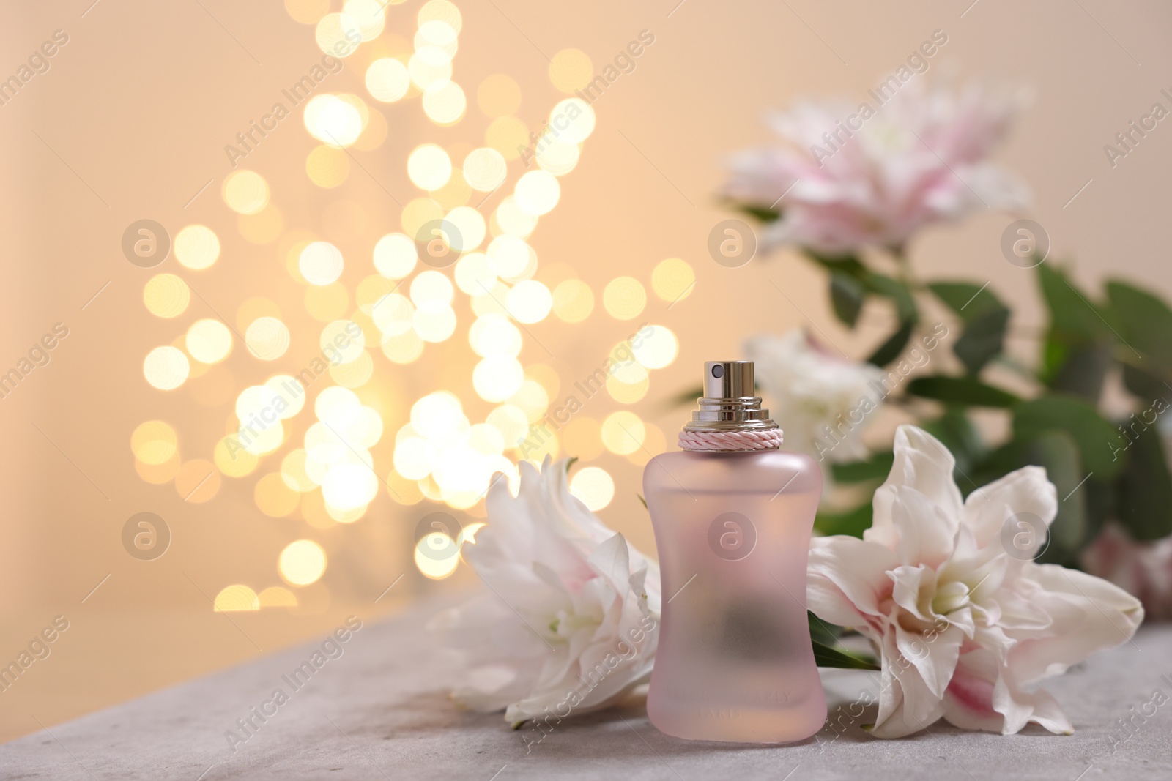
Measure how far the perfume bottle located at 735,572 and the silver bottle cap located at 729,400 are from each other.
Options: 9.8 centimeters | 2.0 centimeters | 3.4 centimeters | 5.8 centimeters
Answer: 5.8 centimeters
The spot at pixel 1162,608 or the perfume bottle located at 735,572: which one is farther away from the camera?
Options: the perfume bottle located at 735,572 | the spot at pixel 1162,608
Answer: the spot at pixel 1162,608
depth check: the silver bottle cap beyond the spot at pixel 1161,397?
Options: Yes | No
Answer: No
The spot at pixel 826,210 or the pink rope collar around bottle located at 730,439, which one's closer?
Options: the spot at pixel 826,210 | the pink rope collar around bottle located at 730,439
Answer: the pink rope collar around bottle located at 730,439
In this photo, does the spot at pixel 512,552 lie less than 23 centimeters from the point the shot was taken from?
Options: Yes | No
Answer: No
